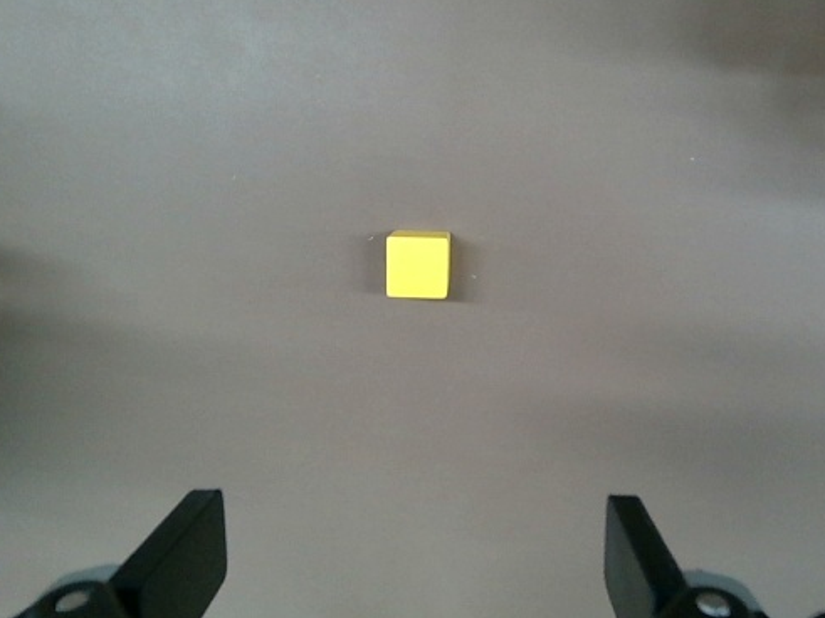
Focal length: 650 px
1. Would the hand remain short of the yellow block following a 0.83 meters forward move along its axis? Reply YES or NO.
NO
2. Please check if the fingers are aligned to the yellow block within 0.018 meters. Reply YES or NO.
NO
